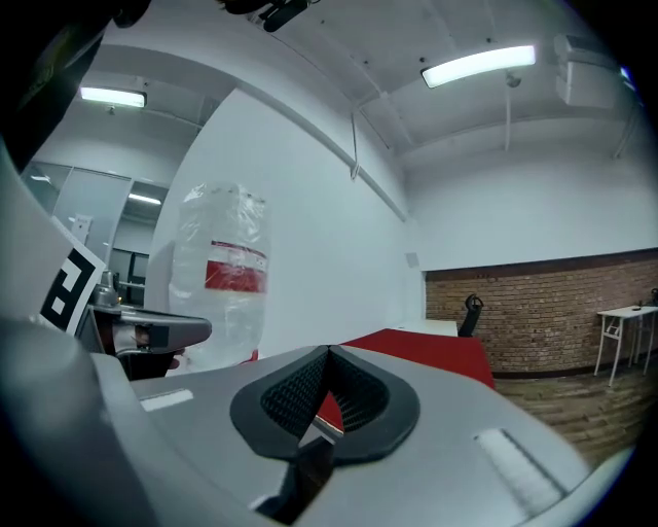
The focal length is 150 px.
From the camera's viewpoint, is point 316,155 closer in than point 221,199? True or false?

False

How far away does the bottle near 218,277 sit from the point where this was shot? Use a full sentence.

Looking through the camera, the bottle near 218,277 is about 0.265 metres away.

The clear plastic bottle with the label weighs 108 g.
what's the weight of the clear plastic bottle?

The clear plastic bottle weighs 108 g.

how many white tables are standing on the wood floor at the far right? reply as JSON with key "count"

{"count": 1}

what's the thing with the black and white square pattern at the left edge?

It's a printed fiducial marker, like an ArUco tag.

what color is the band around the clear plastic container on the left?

Red and white

